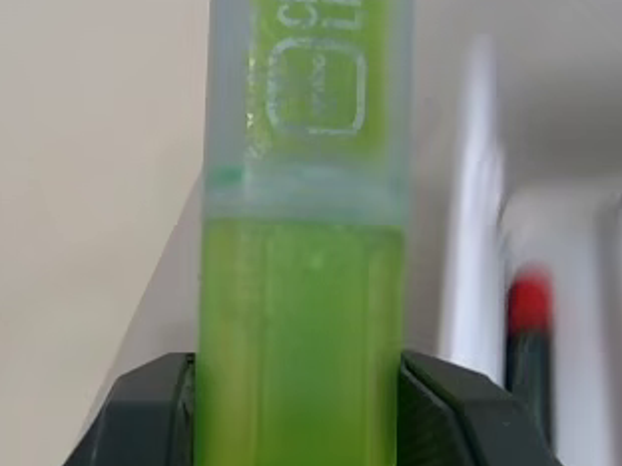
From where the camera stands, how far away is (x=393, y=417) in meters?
0.09

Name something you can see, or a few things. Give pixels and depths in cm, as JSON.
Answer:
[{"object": "green marker", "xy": [306, 182], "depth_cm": 9.3}]

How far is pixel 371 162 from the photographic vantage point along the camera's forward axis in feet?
0.31

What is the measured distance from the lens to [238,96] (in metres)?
0.10

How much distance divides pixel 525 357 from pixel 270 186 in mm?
231

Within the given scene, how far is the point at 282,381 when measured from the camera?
9.0 centimetres

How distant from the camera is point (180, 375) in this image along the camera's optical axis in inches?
3.33

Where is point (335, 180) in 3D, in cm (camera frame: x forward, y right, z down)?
(9.3, 0.3, -0.6)

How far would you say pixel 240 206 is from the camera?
92 mm

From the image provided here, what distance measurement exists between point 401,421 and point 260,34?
0.05m

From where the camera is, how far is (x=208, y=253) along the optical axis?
0.09 metres

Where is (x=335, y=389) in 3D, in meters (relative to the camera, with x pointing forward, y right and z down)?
(0.090, 0.003, 0.018)

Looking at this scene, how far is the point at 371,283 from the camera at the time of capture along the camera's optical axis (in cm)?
9.2

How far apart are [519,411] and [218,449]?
0.03m
